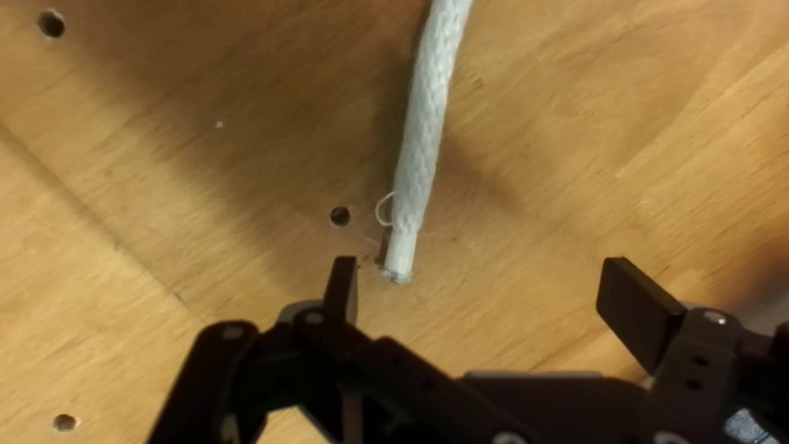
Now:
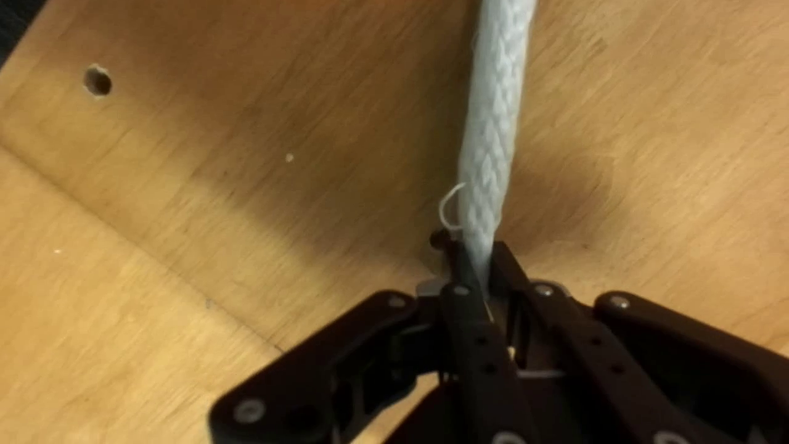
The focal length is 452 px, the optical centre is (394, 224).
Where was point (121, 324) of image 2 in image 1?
[22, 255]
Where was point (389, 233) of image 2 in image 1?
[296, 204]
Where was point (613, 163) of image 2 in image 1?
[481, 175]
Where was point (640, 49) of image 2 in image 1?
[507, 92]
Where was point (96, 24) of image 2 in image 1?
out of view
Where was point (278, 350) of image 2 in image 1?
[179, 299]
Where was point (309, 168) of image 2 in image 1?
[234, 136]
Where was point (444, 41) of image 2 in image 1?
[363, 54]
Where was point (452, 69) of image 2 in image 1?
[366, 78]
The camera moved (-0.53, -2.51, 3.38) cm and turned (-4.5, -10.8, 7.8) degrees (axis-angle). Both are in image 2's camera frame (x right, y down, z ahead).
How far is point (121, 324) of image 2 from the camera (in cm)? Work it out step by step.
Same point in image 1: (22, 255)
Lens distortion: small
With the camera's turn undone = (22, 255) rotated by (4.5, 10.8, -7.8) degrees = (153, 256)
Shift in y = 256 − 324 = -68 px
Pixels from centre = 256 − 224 = 32 px
Depth = (focal length × move down − pixels from centre × move ahead) / shift = (452 × (-2.51) − 32 × 3.38) / (-68) = (-1134.52 − 108.16) / (-68) = -1242.68 / (-68) = 18.3 cm
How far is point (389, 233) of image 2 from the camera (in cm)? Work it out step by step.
Same point in image 1: (296, 204)
Lens distortion: small
With the camera's turn undone = (296, 204) rotated by (4.5, 10.8, -7.8) degrees = (378, 177)
Shift in y = 177 − 233 = -56 px
Pixels from centre = 177 − 224 = -47 px
Depth = (focal length × move down − pixels from centre × move ahead) / shift = (452 × (-2.51) − (-47) × 3.38) / (-56) = (-1134.52 − (-158.86)) / (-56) = -975.66 / (-56) = 17.4 cm
